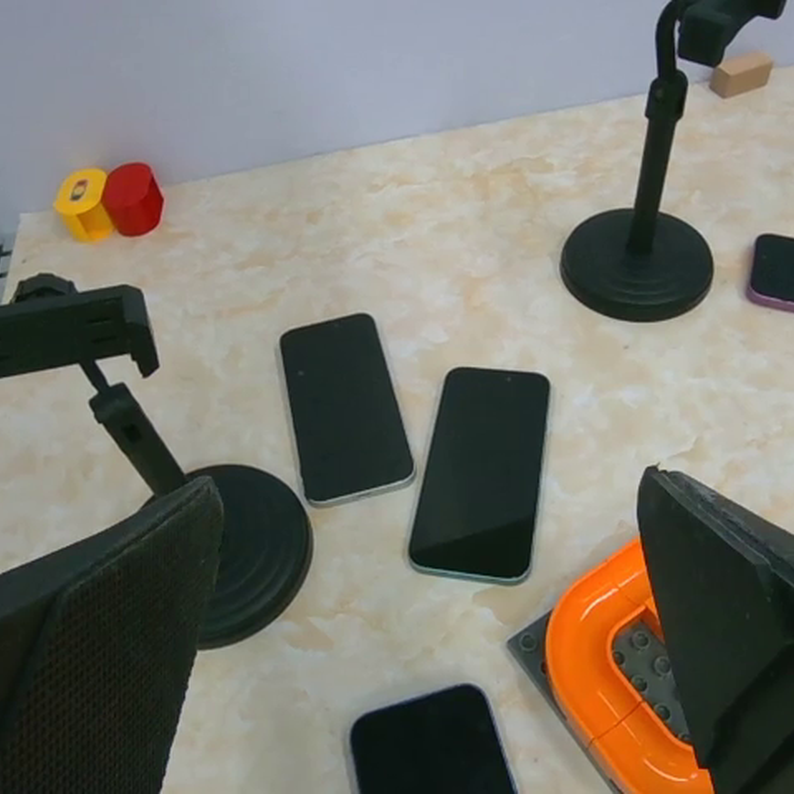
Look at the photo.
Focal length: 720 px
- Test item: indicate whether the phone stand located at (63, 326) is located left or right of the gripper.
= left
- Compared with the jaws, is the orange toy track on the left or the right?
= right
- After a 18 centimetres push forward along its pointing axis, is the end effector still shy of the phone stand located at (63, 326)? Answer yes or no.
= no
- Tell me how much farther the gripper must advance to line up with the orange toy track. Use centimeters.
= 1.3
